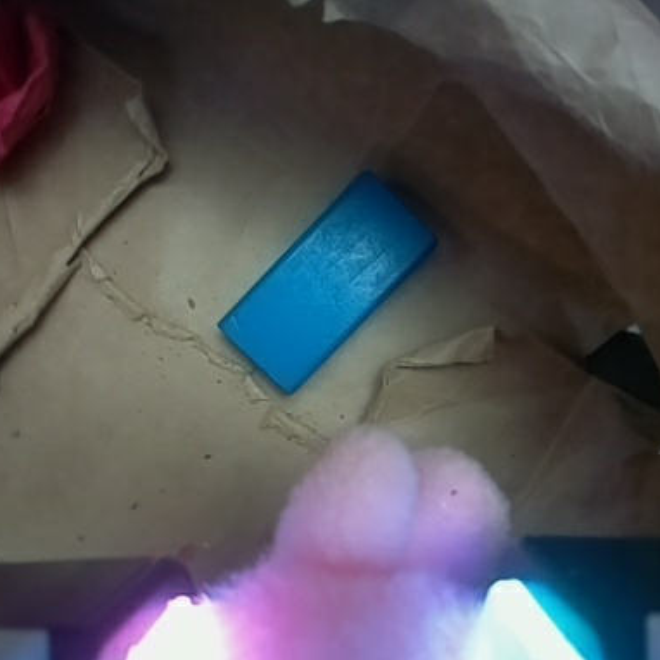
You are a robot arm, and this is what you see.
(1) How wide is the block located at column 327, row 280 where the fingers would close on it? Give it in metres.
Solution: It's about 0.032 metres across.
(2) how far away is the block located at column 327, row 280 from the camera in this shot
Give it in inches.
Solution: I'd estimate 7.0 inches.
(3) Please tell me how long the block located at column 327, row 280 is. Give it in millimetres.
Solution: My estimate is 70 millimetres.
